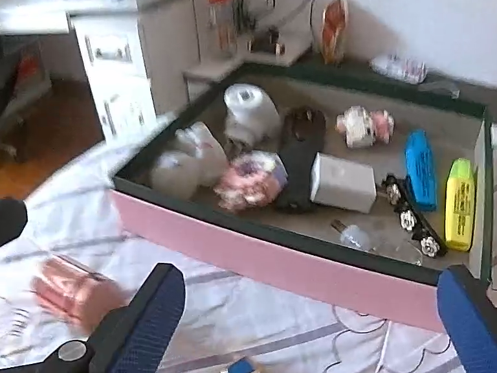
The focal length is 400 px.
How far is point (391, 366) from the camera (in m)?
0.215
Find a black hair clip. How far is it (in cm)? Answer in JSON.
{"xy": [397, 188], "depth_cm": 32.2}
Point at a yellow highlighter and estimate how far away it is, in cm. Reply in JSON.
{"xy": [462, 174], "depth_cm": 33.4}
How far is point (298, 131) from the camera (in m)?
0.387
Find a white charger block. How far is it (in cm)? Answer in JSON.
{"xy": [343, 182], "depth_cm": 30.6}
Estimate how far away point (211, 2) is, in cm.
109.6
